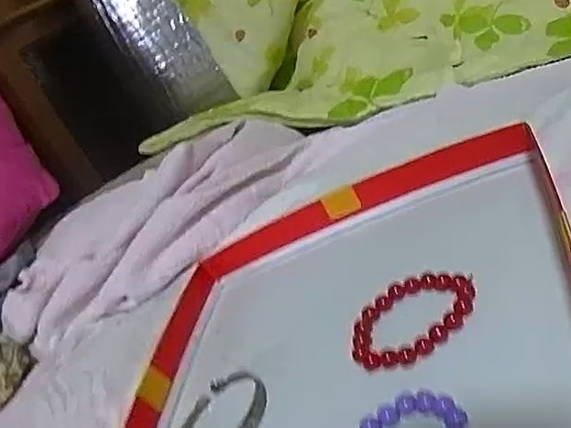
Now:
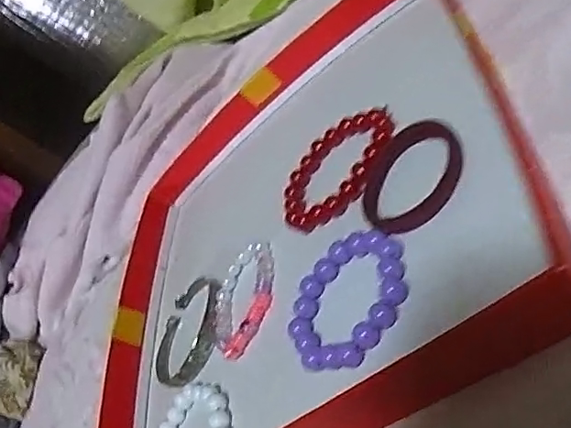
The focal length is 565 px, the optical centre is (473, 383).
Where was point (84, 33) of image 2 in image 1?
[162, 62]
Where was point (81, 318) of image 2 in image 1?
[81, 346]
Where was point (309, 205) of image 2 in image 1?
[378, 346]
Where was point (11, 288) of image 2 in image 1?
[19, 285]
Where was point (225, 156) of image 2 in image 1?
[285, 254]
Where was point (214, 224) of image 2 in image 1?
[265, 321]
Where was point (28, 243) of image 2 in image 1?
[49, 249]
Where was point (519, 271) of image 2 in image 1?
out of view
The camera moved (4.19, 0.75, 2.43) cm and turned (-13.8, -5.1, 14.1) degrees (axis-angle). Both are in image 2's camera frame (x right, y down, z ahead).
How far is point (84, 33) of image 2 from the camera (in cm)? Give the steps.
Same point in image 1: (162, 62)
Lens distortion: too large to triangulate
Depth ≈ 69.6 cm
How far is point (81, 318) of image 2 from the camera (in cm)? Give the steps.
Same point in image 1: (81, 346)
Lens distortion: too large to triangulate
Depth ≈ 51.8 cm
